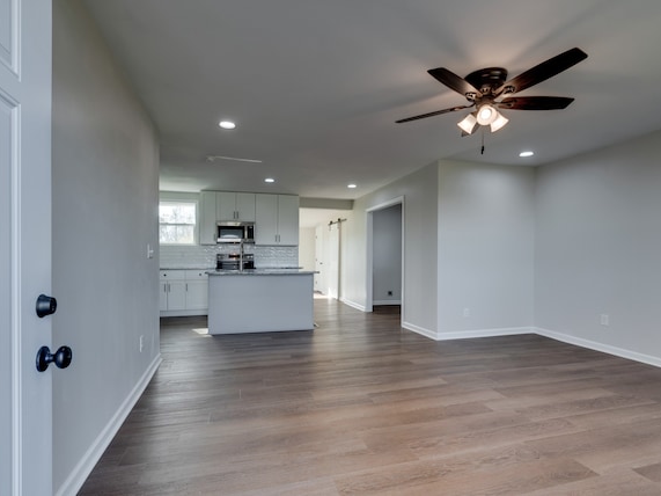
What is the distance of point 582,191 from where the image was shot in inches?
173

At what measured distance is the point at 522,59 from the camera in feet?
7.34

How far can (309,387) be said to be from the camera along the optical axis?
2.91m

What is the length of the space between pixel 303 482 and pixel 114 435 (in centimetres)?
129

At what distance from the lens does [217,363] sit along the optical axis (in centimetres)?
350

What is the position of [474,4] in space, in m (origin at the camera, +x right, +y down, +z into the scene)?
(0.74, -1.26, 1.75)

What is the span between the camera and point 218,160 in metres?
4.46

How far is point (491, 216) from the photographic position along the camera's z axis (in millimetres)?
4828

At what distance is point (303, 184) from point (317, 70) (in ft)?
12.1

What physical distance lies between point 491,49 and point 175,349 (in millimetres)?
4245

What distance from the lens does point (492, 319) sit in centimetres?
485

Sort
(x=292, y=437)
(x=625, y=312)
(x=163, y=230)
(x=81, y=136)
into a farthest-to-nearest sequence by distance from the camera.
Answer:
1. (x=163, y=230)
2. (x=625, y=312)
3. (x=292, y=437)
4. (x=81, y=136)

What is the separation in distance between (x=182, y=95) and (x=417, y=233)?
3626mm

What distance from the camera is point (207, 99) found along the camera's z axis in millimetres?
2722

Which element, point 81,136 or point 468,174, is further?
point 468,174

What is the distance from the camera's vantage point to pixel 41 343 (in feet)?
2.87

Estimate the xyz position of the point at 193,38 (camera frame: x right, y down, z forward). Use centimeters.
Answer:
(-83, -126, 197)

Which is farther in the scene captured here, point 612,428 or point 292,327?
point 292,327

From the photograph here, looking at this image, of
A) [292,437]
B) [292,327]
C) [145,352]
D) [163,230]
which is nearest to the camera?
[292,437]

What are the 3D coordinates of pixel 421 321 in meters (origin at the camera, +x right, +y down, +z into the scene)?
(1.32, 1.07, 4.91)

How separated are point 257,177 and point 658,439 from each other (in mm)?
5221

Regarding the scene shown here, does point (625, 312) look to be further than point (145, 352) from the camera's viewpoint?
Yes

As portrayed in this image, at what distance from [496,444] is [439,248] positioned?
276 centimetres
